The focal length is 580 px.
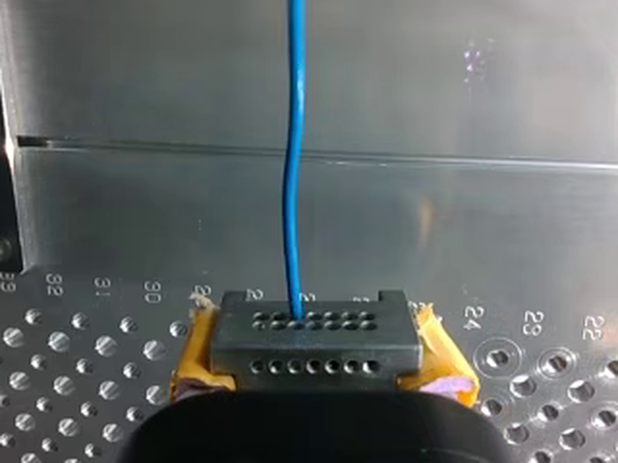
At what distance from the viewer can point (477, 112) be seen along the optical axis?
188 millimetres

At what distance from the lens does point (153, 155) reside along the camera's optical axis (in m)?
0.21

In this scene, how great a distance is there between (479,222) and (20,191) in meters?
0.17

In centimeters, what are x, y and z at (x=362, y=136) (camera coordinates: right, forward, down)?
(1.8, 19.5, -3.2)

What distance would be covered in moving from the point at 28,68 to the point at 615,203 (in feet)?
0.67

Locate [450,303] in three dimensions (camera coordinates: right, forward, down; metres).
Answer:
(0.050, 0.207, 0.026)

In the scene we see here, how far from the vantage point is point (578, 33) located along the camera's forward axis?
7.02 inches

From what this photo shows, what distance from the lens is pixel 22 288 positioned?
230 mm

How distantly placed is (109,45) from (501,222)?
14.6 cm

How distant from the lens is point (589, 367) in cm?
20.5

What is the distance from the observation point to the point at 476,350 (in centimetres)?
21.0

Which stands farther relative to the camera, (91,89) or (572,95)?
(91,89)

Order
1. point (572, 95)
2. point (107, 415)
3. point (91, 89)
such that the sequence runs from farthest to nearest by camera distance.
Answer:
1. point (107, 415)
2. point (91, 89)
3. point (572, 95)

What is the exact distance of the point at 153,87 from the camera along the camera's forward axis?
0.20 m

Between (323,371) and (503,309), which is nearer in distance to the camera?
(323,371)

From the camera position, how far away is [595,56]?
0.18 m

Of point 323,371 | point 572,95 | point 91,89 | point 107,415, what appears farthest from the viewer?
point 107,415

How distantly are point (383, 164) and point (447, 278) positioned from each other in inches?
1.82

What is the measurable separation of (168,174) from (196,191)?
0.01m

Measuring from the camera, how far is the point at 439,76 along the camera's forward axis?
18.7 centimetres

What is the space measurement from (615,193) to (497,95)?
5.0cm

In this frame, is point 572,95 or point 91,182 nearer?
point 572,95

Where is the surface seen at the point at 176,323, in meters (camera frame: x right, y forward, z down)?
(-0.051, 0.224, 0.036)
